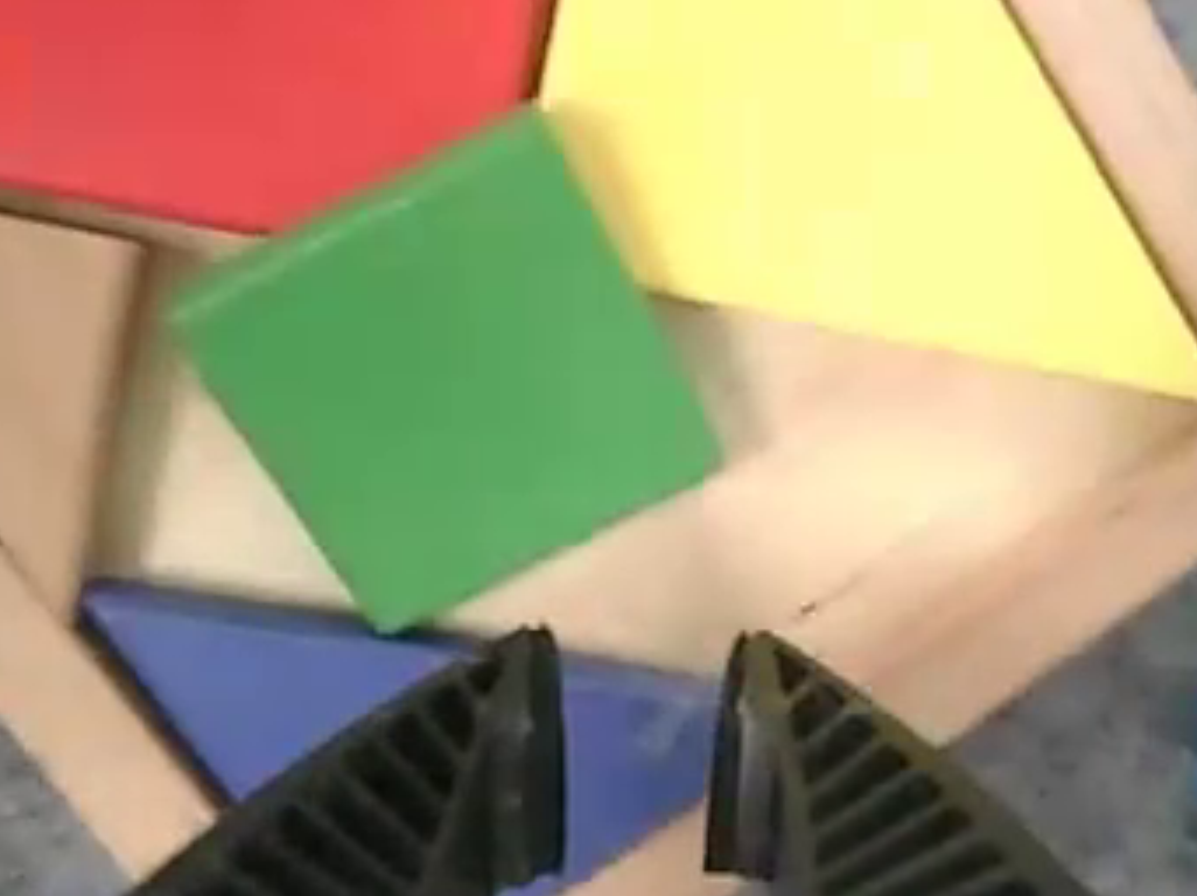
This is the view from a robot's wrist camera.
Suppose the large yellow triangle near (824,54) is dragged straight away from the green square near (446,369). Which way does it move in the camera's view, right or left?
right
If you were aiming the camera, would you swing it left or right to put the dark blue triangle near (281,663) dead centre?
left
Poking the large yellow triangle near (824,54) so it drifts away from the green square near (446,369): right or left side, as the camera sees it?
left
